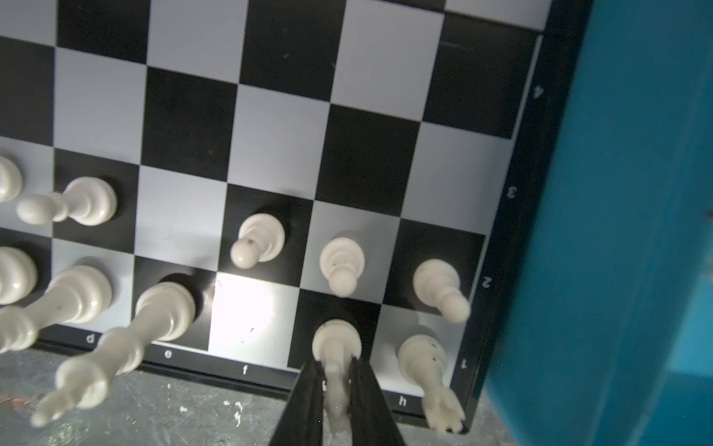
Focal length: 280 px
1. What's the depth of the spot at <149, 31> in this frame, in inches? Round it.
3 in
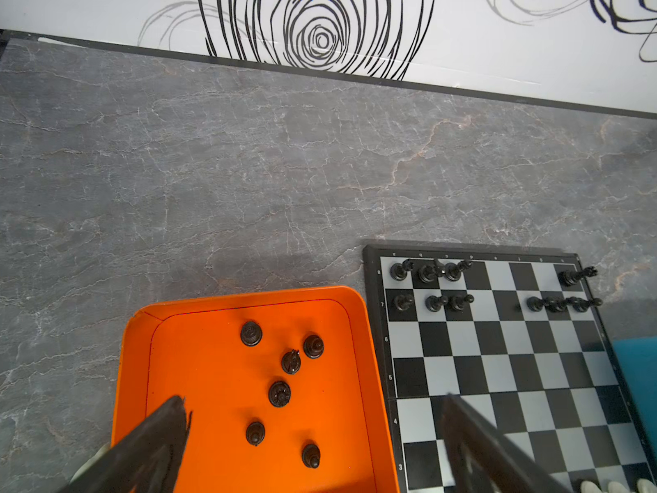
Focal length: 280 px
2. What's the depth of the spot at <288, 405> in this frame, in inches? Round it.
9 in
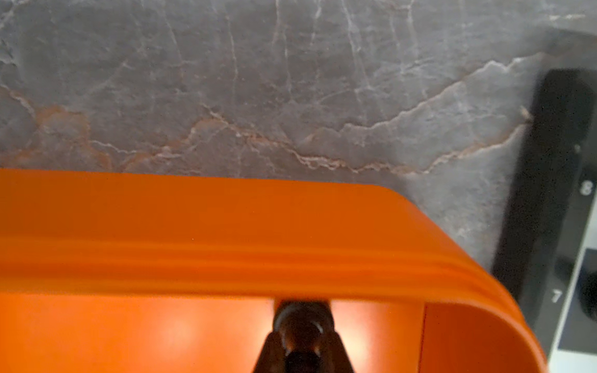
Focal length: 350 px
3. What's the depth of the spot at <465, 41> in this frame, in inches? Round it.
4 in
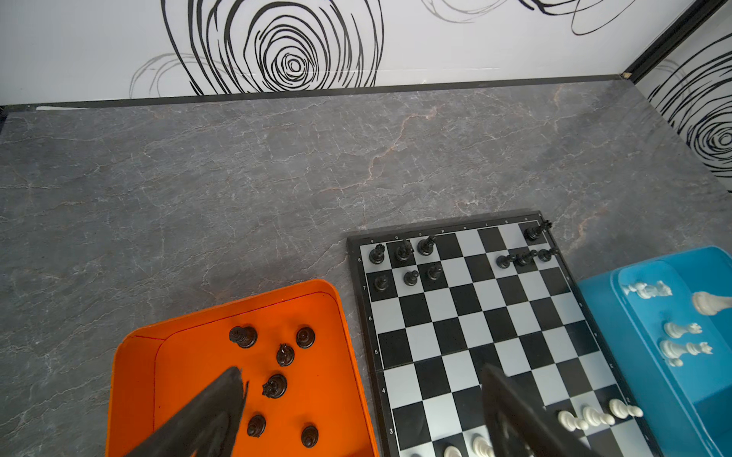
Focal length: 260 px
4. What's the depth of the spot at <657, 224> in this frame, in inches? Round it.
16 in
